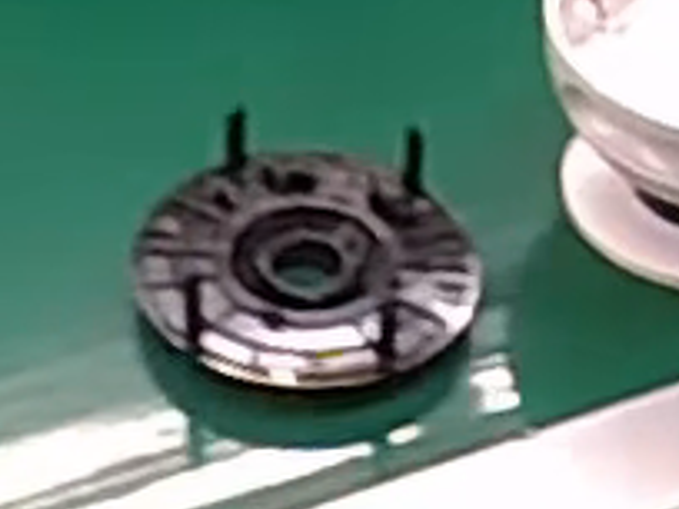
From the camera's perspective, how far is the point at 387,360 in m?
0.59

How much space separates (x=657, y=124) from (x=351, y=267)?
0.10 meters

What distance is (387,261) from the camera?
622 mm

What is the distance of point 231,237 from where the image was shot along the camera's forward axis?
0.62m

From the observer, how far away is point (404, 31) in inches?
40.98

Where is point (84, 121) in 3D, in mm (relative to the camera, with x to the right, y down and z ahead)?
(-134, -70, 1086)

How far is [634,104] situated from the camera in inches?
23.41

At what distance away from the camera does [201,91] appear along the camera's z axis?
1073mm

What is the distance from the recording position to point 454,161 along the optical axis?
1.05 metres

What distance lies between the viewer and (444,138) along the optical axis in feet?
3.45

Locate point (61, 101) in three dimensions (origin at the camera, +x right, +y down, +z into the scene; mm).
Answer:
(-146, -81, 1083)

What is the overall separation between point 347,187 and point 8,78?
0.48 m

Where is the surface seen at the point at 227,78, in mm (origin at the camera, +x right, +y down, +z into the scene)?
(-58, -92, 1068)

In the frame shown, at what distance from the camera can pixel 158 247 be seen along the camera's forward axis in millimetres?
618

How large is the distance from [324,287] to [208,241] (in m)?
0.04
